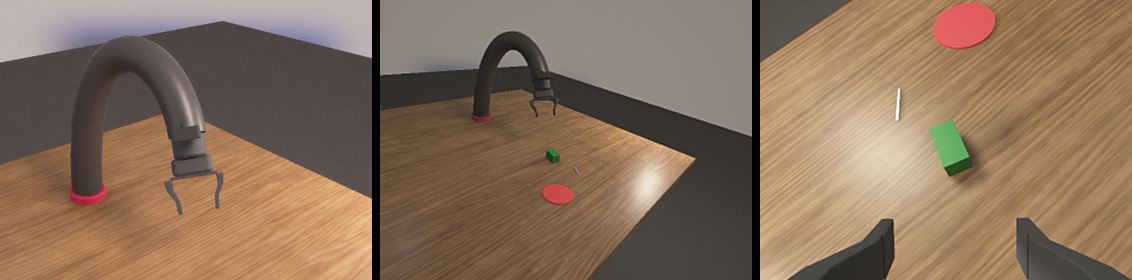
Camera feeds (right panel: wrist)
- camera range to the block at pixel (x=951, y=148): 27.5cm
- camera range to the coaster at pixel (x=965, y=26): 39.6cm
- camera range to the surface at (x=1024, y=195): 26.9cm
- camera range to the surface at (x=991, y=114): 32.1cm
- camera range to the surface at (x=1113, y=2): 35.9cm
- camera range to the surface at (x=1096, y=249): 23.4cm
